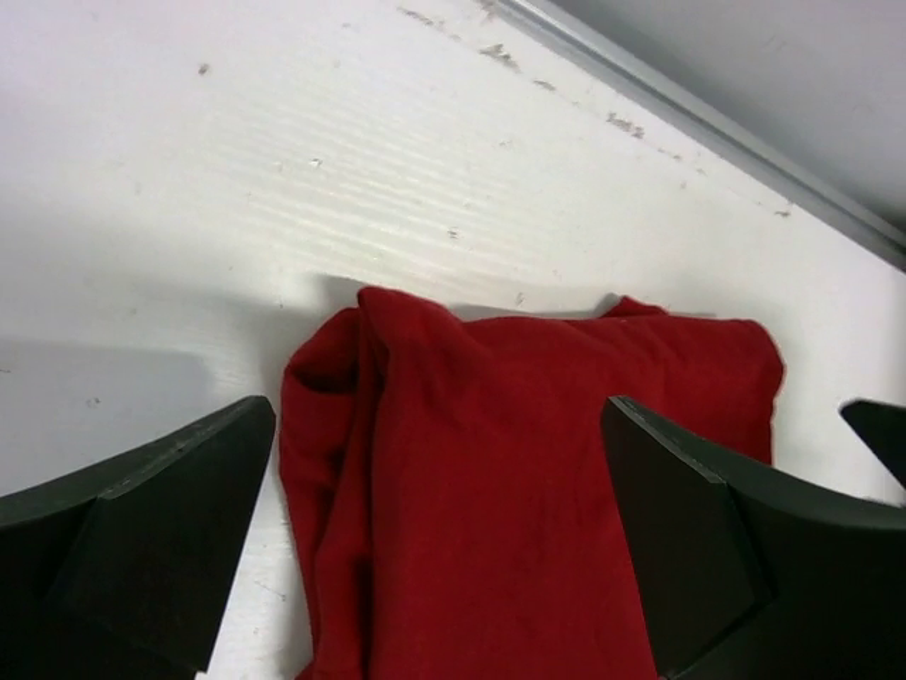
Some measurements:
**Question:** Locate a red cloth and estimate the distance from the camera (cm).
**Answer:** (525, 455), 22.3 cm

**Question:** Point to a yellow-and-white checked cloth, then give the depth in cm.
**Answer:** no yellow-and-white checked cloth in view

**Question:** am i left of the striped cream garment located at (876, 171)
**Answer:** not in view

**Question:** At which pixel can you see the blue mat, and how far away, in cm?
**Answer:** not in the image

